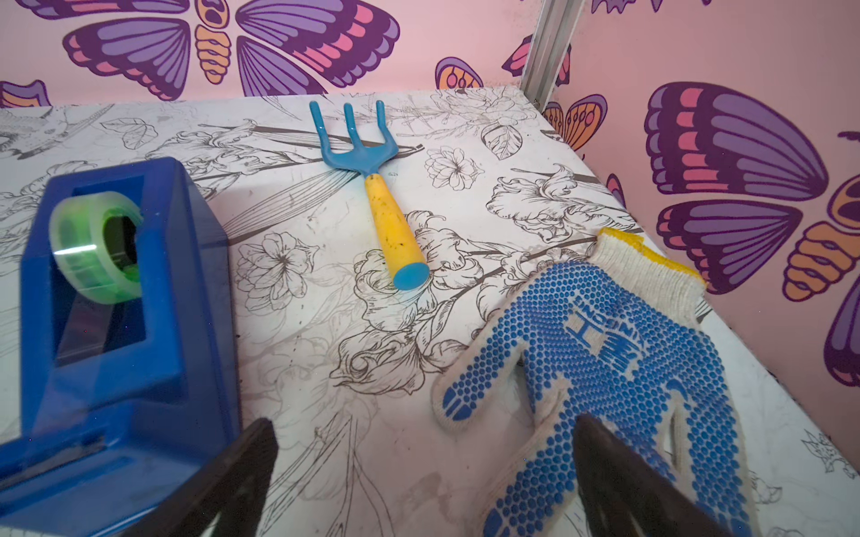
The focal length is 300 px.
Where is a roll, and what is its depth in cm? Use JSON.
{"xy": [94, 222], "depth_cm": 12.3}
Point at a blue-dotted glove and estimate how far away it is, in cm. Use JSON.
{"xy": [598, 325], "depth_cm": 19.3}
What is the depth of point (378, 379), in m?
0.17
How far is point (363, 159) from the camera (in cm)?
27.9
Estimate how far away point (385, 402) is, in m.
0.16
